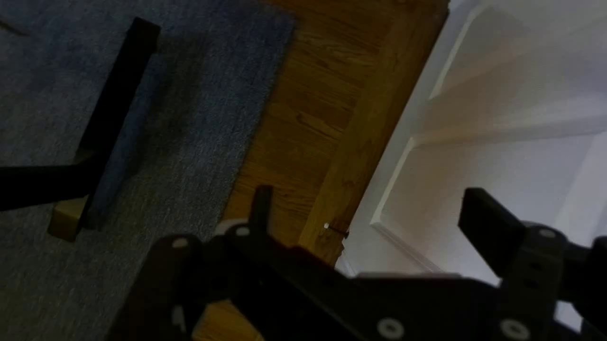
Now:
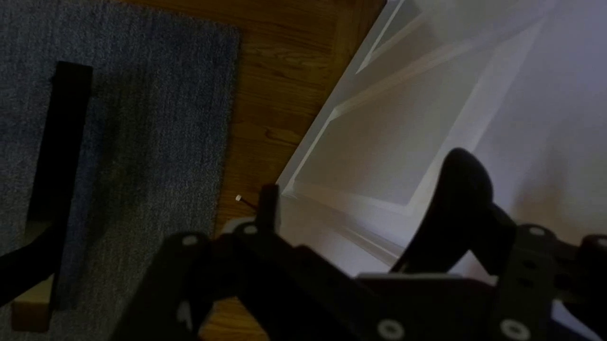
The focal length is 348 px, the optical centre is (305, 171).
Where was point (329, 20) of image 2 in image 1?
[384, 22]
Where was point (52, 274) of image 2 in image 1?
[87, 195]
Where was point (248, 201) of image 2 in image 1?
[265, 176]
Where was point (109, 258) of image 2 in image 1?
[136, 195]
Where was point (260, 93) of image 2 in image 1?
[301, 78]
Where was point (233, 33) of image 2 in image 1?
[289, 19]
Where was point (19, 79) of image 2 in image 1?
[103, 28]
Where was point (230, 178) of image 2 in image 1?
[255, 151]
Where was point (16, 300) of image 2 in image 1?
[56, 208]
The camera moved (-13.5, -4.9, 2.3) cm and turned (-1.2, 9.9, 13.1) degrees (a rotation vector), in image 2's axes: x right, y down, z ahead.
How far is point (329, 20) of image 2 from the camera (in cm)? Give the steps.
Same point in image 1: (384, 22)
Lens distortion: small
With the camera's turn undone = (384, 22) rotated by (1.2, -9.9, -13.1) degrees = (287, 9)
Disparity in x = 287 - 329 = -42 px
Pixels from centre = 287 - 305 = -18 px
Depth = (focal length * move right - pixels from centre * move ahead) / disparity = (348 * (-13.5) - (-18) * 2.3) / (-42) = (-4698 - (-41.4)) / (-42) = -4656.6 / (-42) = 110.9 cm
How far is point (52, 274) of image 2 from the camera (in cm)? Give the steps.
Same point in image 1: (87, 195)
Lens distortion: small
With the camera's turn undone = (87, 195) rotated by (1.2, -9.9, -13.1) degrees = (6, 253)
Disparity in x = 6 - 52 = -46 px
Pixels from centre = 6 - 305 = -299 px
Depth = (focal length * move right - pixels from centre * move ahead) / disparity = (348 * (-13.5) - (-299) * 2.3) / (-46) = (-4698 - (-687.7)) / (-46) = -4010.3 / (-46) = 87.2 cm
